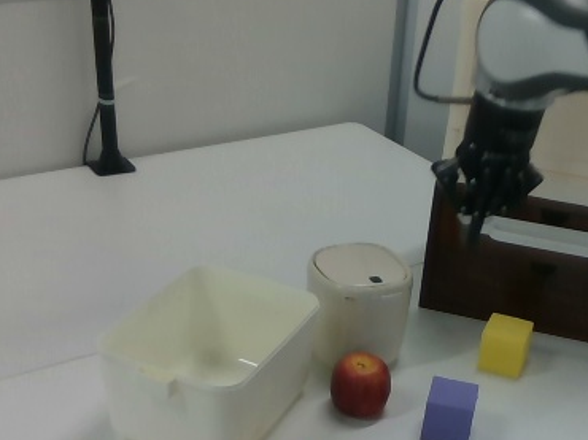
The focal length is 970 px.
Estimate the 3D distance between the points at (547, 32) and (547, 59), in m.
0.020
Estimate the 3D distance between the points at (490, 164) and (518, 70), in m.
0.227
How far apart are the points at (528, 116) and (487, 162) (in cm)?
7.1
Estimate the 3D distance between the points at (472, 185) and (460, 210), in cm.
3.1
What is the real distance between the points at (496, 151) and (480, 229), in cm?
11.5
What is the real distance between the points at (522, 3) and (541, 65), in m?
0.051
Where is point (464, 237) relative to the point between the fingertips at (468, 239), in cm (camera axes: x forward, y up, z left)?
-1.2, 0.0, 0.5
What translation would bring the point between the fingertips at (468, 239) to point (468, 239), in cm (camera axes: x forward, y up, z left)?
-1.4, -0.2, 0.1
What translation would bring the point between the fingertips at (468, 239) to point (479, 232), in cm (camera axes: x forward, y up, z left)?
-1.6, 0.5, -1.1
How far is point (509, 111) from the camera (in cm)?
95.8
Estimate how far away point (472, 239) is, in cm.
108.1
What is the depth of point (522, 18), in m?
0.773
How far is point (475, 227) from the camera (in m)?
1.072
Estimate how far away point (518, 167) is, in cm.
103.0
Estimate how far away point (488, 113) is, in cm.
96.1
